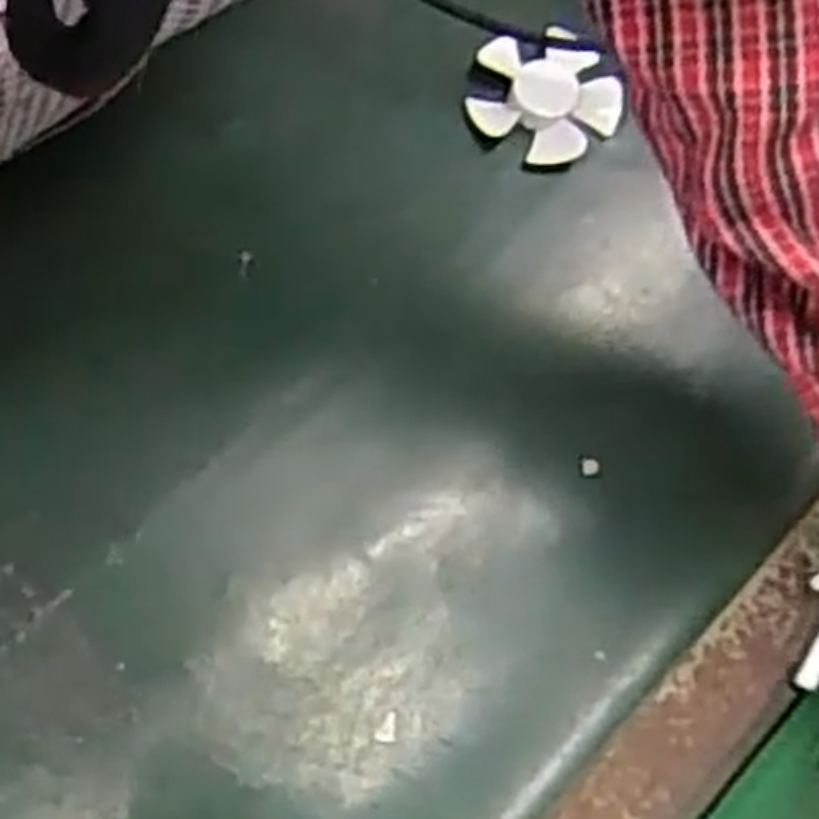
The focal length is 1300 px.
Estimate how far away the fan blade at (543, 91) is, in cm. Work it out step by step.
Endpoints: (463, 99), (624, 99)
True size ≈ 7.9 cm
Apparent size = 624 - 463 = 161 px
Distance from the camera = focal length · true size / apparent size = 1300 · 7.9 / 161 = 63.8 cm
